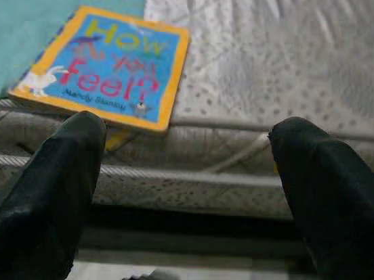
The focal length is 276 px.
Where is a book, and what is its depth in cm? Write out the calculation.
Position in the image: (107, 64)
Endpoints: (44, 50), (178, 83)
Span in pixels = √((178 - 44)² + (83 - 50)²) = 138 px
True span ≈ 17.1 cm
Depth = focal length × true span / span in pixels = 276 × 17.1 / 138 = 34.2 cm
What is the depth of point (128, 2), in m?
0.441
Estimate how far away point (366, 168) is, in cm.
6.5
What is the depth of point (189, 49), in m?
0.389
